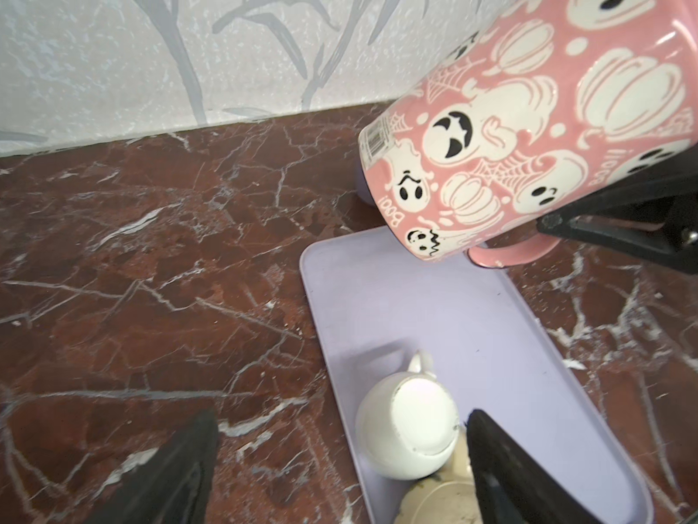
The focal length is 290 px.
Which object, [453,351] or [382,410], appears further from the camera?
[453,351]

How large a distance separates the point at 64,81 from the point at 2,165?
0.154m

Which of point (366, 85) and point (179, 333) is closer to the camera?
point (179, 333)

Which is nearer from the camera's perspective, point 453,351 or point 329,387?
point 329,387

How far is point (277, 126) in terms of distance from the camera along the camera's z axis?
1.808 feet

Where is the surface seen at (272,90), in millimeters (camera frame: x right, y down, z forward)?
(-148, -309, 563)

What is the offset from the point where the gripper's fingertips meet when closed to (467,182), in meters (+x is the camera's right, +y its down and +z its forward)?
(0.055, -0.084, 0.037)

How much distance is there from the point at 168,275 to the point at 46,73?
35.0 cm

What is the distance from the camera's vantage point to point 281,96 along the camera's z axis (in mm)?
579

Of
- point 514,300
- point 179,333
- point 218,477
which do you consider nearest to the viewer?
point 218,477

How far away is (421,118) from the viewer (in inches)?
5.34

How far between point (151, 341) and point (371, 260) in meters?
0.284

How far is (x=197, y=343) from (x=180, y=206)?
20.5 centimetres

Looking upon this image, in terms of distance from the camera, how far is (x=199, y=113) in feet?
1.788

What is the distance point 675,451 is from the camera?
0.329 meters

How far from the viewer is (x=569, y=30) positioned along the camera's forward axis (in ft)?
0.332

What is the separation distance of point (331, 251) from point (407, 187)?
0.276 m

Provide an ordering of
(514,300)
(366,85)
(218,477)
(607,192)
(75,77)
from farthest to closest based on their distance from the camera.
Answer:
(366,85), (75,77), (514,300), (218,477), (607,192)

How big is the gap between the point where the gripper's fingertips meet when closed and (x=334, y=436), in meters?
0.239

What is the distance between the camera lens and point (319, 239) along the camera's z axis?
0.429 meters

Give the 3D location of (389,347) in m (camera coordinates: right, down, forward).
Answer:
(0.048, 0.096, 0.354)

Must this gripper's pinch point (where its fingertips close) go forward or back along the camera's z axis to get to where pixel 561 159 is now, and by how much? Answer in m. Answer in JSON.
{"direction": "forward", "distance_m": 0.021}

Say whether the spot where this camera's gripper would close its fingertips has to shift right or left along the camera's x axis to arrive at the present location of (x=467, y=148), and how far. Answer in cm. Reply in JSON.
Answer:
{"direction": "right", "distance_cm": 5.3}

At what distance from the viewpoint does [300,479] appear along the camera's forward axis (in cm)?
28.2

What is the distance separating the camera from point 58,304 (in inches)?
13.51

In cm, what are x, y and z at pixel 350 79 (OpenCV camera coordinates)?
(0.2, -35.1, 60.5)

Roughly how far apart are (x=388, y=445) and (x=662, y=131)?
227mm
